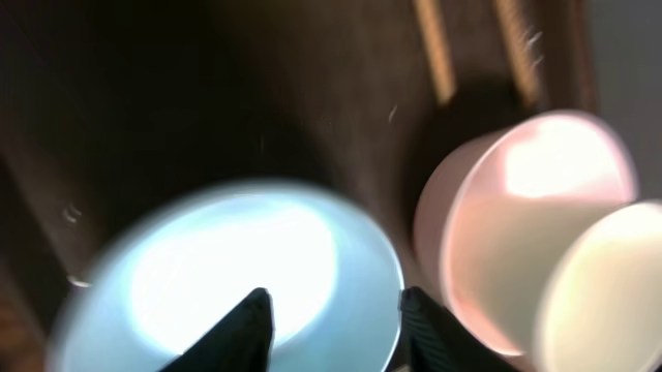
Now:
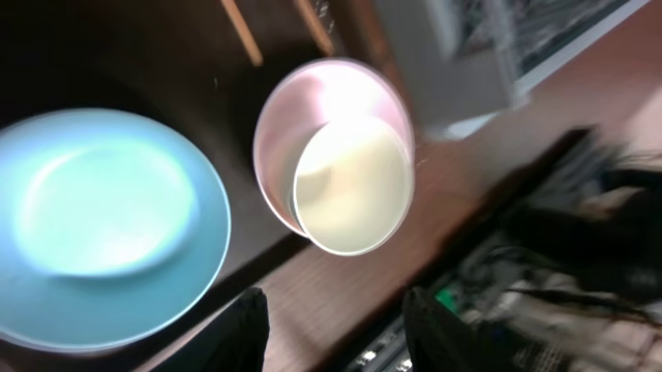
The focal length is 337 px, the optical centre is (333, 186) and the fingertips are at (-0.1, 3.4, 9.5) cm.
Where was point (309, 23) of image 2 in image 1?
[511, 56]
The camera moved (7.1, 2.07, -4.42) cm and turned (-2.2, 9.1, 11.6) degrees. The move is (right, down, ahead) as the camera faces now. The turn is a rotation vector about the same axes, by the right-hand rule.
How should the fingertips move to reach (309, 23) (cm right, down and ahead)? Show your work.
In image 1: (511, 56)
Lens distortion: small
With the camera's turn undone = (511, 56) rotated by (2.2, -9.1, -11.6) degrees = (421, 23)
Shift in x = 421 − 309 = 112 px
Pixels from centre = 421 − 333 = 88 px
Depth = (focal length × move right − pixels from centre × move ahead) ÷ shift = (337 × 7.1 − 88 × (-4.42)) ÷ 112 = (2392.7 − (-388.96)) ÷ 112 = 2781.66 ÷ 112 = 24.8 cm
Right of the camera = (x − centre x) × depth ÷ focal length = (309 − 333) × 24.8 ÷ 337 = -1.8 cm
Down from the camera = (y − centre y) × depth ÷ focal length = (23 − 186) × 24.8 ÷ 337 = -12.0 cm
Offset = (right, down, depth) − fingertips = (-1.8, -12.0, 24.8) − (-0.1, 3.4, 9.5) = (-1.7, -15.4, 15.3) cm
If I closed now, would that point be between the fingertips? no
